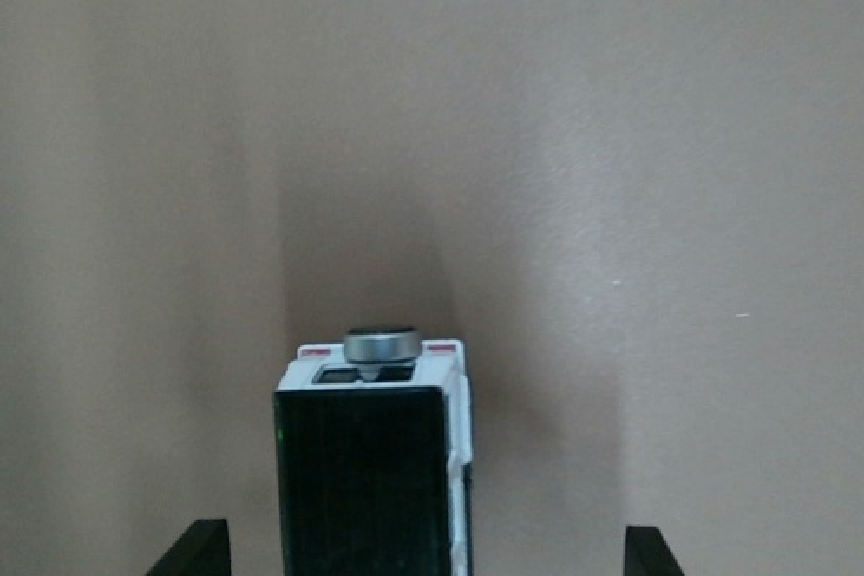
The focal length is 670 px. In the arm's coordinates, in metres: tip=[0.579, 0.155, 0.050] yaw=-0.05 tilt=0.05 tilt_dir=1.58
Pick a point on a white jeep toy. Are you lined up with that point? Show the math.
White jeep toy: pixel (373, 512)
Going straight down, the gripper lands at: (433, 542)
Offset right in the picture: about -0.013 m
Offset up in the picture: about 0.012 m
Picture right, in the arm's axes = (cos(yaw), sin(yaw)) = (cos(-0.05), sin(-0.05)) = (0.999, -0.050)
Picture up, in the arm's axes = (-sin(yaw), cos(yaw)) = (0.050, 0.999)
Move = offset right * picture right + offset up * picture up = -0.013 * (0.999, -0.050) + 0.012 * (0.050, 0.999) = (-0.012, 0.013) m
New position = tip + move = (0.579, 0.155) + (-0.012, 0.013) = (0.567, 0.168) m
Length of the move = sqrt((-0.012)^2 + 0.013^2) = 0.018 m
Lined up (within 0.02 m)? 0.018 < 0.02, so yes
